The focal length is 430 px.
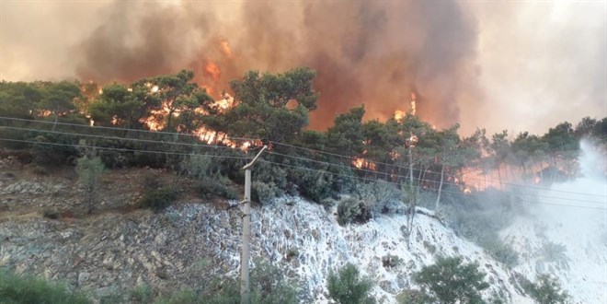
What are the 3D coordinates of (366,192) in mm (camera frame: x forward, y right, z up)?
(44844, 6501, -4128)

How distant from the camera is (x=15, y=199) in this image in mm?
29734

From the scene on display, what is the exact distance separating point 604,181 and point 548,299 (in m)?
46.6

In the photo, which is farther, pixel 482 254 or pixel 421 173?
pixel 421 173

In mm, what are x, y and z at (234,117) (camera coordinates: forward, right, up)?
(43344, -6833, 3440)

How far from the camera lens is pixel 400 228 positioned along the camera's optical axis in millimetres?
43969

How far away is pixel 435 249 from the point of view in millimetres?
43000

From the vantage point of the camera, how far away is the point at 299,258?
3409 centimetres

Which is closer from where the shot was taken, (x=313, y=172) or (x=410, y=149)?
(x=313, y=172)

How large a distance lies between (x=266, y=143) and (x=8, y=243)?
876 inches

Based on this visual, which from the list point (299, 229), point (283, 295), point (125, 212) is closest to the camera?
point (283, 295)

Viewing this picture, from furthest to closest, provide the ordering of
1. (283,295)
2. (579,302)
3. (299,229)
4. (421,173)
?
(421,173)
(579,302)
(299,229)
(283,295)

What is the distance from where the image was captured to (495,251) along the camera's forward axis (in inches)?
1836

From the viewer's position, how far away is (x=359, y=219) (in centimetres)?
4116

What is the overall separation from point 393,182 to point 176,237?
28.3m

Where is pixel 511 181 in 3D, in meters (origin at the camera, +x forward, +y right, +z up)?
(66.00, 31.63, -4.54)

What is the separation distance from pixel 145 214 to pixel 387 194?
24.3 metres

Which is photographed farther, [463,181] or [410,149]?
[463,181]

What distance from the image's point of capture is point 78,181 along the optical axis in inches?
1305

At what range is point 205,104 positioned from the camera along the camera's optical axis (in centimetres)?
4359

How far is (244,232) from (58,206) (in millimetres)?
16221

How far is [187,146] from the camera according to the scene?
39031 millimetres

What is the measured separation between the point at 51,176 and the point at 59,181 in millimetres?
995
